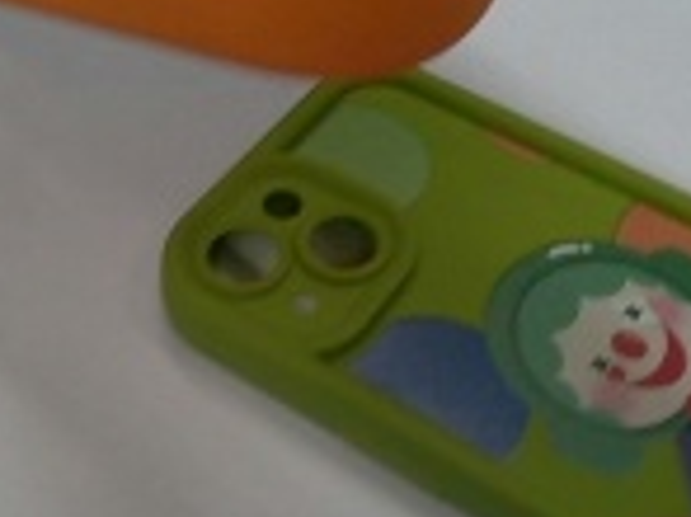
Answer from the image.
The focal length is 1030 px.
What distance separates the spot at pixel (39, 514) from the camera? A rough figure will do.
The depth is 0.16m.
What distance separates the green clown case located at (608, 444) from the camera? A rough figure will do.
The depth is 0.16m.
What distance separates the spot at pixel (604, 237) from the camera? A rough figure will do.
The depth is 0.19m.
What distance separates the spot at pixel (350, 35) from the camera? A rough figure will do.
The depth is 0.07m.
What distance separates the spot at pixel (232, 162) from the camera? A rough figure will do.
The depth is 0.21m.
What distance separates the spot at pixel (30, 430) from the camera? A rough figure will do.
The depth is 0.17m.
